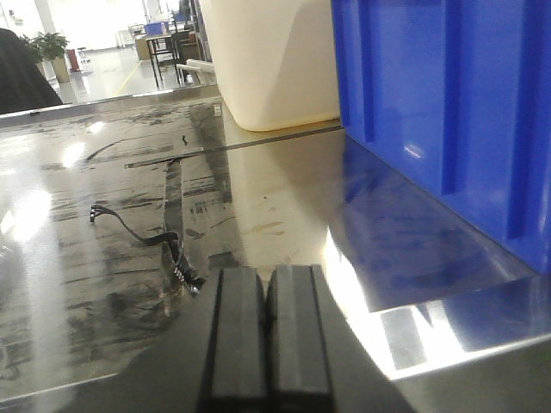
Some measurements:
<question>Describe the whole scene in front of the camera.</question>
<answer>A shiny tabletop stretches ahead of a dark gripper, with a thin, twisted black strip lying on it. A cream-coloured container and a blue ribbed plastic object stand at the back and right. Behind them is a bright indoor space with a potted plant and some furniture.</answer>
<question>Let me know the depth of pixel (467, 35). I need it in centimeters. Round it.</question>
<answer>25 centimeters</answer>
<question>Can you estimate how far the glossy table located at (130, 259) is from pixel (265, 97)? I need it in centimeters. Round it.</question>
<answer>30 centimeters</answer>
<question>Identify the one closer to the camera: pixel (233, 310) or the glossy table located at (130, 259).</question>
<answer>pixel (233, 310)</answer>
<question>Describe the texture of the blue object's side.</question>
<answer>It is smooth plastic with raised vertical ribs.</answer>
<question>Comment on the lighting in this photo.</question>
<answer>Bright, with strong glare reflecting off the tabletop.</answer>
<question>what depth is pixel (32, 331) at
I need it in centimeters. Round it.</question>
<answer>24 centimeters</answer>
